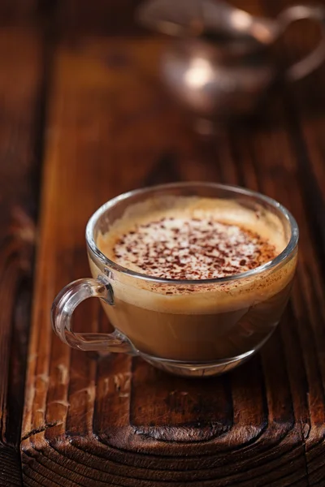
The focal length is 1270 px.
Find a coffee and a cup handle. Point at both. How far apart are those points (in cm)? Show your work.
Coffee: pixel (199, 261), depth ~ 58.8 cm
Cup handle: pixel (70, 306), depth ~ 55.7 cm
Gap in the image plane ~ 6.1 cm
Depth gap = 58.8 - 55.7 = 3.1 cm
Straight-line distance = sqrt(gap in the image plane**2 + depth gap**2) = sqrt(6.1**2 + 3.1**2) = 6.8 cm
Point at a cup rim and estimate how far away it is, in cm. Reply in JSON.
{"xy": [192, 282], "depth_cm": 54.0}
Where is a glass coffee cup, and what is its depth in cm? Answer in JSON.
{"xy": [183, 304], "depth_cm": 54.9}
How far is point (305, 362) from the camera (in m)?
0.598
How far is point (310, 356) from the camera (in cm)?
60.2
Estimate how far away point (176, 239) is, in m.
0.612
